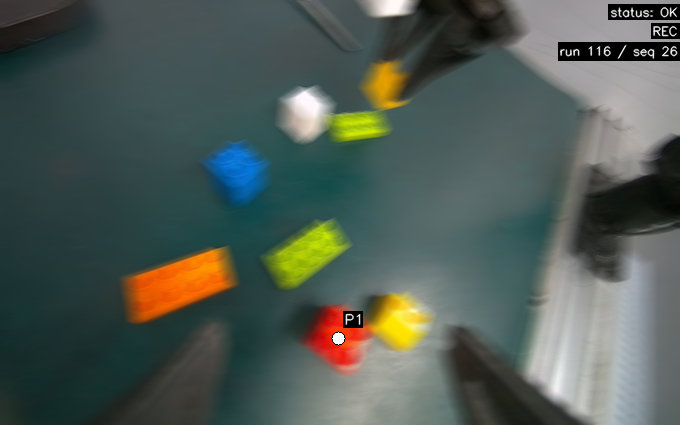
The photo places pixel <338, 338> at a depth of 16.5 cm.
